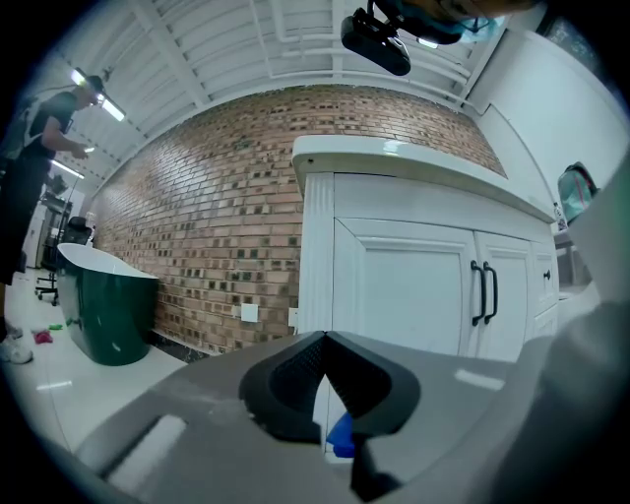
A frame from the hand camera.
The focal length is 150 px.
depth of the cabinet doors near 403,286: 21.0 cm.
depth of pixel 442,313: 19.8 cm.
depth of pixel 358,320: 20.3 cm.
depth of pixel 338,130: 83.7 cm.
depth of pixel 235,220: 76.0 cm.
